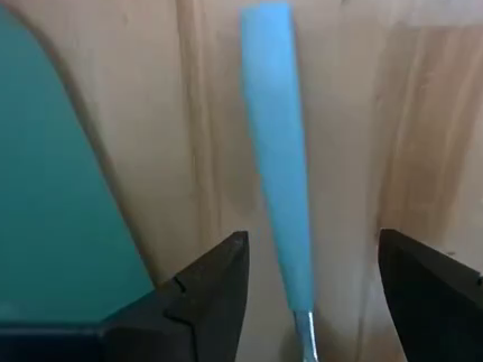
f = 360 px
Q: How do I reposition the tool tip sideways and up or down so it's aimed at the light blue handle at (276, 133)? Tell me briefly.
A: I'd say 0.011 m to the left and 0.033 m up.
